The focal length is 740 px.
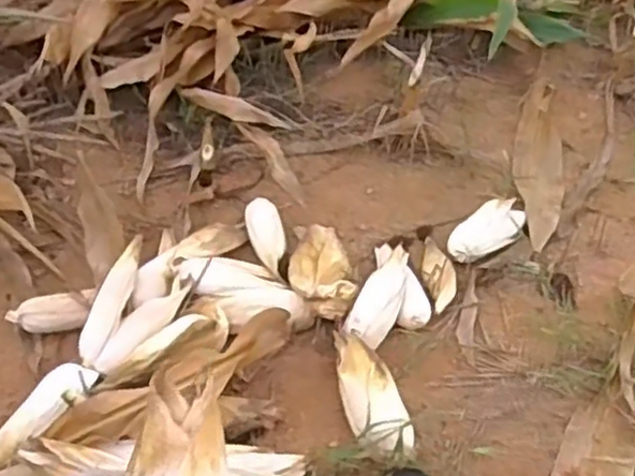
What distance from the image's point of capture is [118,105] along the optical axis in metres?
1.513

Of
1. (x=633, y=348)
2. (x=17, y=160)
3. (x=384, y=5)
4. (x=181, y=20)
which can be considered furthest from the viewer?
(x=384, y=5)

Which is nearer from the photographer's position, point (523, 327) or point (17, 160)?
point (523, 327)

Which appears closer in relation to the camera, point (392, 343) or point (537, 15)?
point (392, 343)

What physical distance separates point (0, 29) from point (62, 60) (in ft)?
0.616

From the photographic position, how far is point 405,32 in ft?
5.511

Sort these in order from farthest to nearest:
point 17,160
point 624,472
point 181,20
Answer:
1. point 181,20
2. point 17,160
3. point 624,472

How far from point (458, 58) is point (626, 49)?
367 millimetres

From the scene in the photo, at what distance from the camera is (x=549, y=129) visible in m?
1.603

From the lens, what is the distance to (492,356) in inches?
45.82

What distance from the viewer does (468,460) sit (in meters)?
1.047

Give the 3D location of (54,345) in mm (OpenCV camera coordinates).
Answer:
(-418, 171, 1170)

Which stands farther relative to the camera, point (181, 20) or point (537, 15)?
point (537, 15)

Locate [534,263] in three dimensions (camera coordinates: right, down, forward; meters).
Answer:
(0.374, 0.043, 1.271)

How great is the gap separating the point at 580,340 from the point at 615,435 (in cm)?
16.4

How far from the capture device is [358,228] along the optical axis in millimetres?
1401

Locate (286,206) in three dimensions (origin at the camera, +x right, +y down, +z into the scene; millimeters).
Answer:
(-59, -61, 1413)

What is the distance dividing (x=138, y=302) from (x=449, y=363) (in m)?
0.498

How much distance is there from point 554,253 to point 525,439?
0.388 metres

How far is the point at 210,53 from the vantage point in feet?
4.892

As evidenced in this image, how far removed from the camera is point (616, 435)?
41.93 inches

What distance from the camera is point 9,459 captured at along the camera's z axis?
36.87 inches

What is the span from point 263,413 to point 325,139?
0.647m
